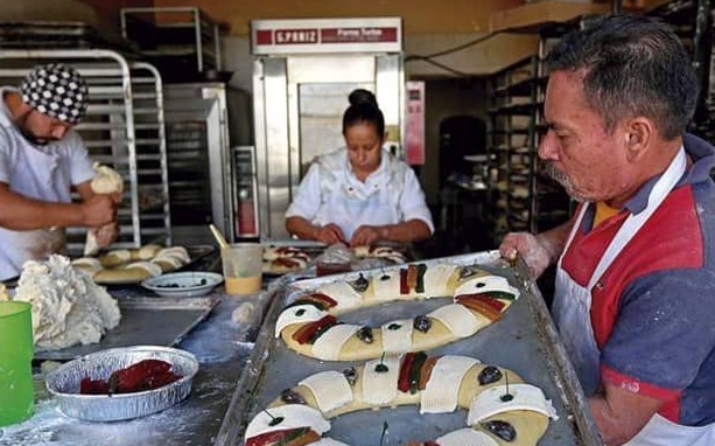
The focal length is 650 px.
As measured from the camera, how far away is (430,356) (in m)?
1.35

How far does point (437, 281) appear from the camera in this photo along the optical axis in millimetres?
1699

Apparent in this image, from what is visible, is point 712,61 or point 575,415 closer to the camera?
point 575,415

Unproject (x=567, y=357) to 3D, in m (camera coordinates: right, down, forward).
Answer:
(0.39, 0.25, 1.20)

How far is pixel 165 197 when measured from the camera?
4.06m

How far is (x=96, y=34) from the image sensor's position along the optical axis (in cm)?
356

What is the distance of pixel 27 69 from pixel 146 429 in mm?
2950

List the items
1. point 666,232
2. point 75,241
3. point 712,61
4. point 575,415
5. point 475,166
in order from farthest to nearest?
point 475,166
point 75,241
point 712,61
point 666,232
point 575,415

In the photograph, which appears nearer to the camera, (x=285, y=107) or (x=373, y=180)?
(x=373, y=180)

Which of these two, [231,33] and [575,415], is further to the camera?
[231,33]

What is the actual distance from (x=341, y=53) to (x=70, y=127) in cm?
243

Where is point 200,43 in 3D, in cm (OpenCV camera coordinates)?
(-126, -143, 527)

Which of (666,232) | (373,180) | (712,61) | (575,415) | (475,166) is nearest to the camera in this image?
(575,415)

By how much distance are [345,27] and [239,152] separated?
129 centimetres

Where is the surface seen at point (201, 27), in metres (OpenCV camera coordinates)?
(-1.28, -1.60, 5.43)

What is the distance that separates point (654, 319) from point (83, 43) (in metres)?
3.27

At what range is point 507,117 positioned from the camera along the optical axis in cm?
573

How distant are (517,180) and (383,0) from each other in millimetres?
2326

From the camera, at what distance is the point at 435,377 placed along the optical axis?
1209 millimetres

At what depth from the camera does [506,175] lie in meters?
5.64

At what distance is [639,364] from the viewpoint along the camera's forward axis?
1.16m

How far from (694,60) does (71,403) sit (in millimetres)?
2712

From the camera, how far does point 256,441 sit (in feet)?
3.41
